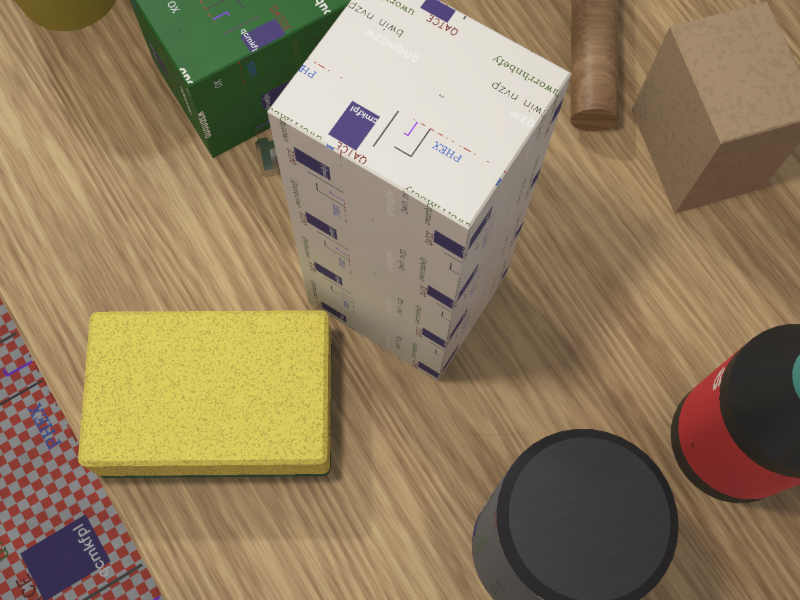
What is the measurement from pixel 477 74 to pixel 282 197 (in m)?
0.221

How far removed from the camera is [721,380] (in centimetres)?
44.4

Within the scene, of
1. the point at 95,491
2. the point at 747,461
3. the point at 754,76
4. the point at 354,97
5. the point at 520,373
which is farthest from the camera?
the point at 95,491

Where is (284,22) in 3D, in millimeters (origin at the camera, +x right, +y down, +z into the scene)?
(-54, -129, 498)

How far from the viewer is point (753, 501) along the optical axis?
0.506 metres

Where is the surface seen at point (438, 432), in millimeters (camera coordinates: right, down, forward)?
(19, 64, 516)

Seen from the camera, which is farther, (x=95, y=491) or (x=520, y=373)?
(x=95, y=491)

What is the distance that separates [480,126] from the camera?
34.4 centimetres

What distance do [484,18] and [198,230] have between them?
19.5cm

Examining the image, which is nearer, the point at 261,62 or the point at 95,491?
the point at 261,62

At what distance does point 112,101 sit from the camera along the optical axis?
568mm

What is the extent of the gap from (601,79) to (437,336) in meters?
0.181

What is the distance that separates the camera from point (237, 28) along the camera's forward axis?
1.630ft

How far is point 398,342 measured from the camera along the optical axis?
50.1cm

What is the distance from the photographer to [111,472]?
1.607ft

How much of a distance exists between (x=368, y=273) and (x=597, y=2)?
226mm

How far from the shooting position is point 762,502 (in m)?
0.508
